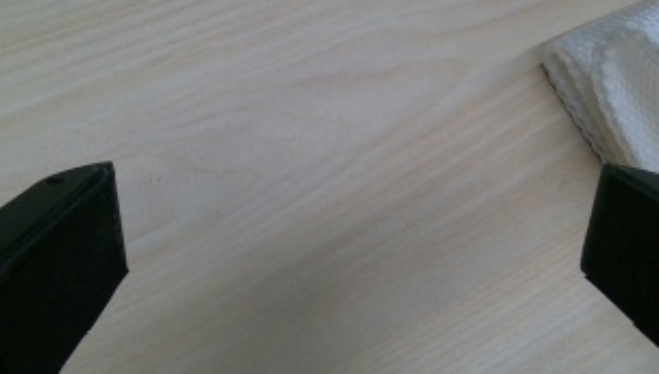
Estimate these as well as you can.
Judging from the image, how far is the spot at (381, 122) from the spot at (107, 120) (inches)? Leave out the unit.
3.9

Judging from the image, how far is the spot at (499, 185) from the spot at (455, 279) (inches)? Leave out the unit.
1.6

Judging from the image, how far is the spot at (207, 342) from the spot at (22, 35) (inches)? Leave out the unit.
5.2

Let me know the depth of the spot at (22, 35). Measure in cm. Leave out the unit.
17.2

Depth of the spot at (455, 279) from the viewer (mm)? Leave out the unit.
165

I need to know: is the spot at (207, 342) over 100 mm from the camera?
yes

